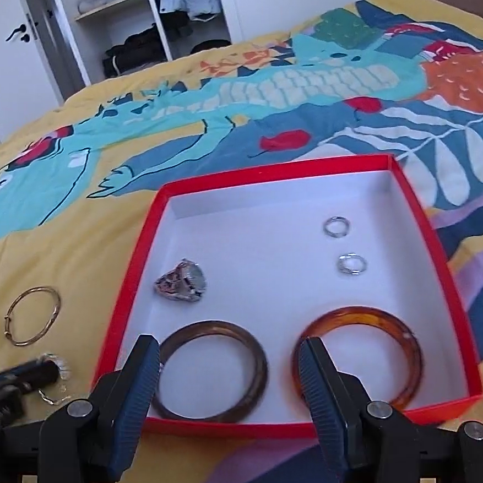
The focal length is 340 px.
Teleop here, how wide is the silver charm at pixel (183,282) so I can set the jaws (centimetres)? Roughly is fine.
3 centimetres

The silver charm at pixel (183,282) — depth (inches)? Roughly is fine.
10 inches

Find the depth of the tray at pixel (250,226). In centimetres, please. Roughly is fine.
29 centimetres

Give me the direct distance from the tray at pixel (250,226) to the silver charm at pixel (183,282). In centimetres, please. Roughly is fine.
8 centimetres

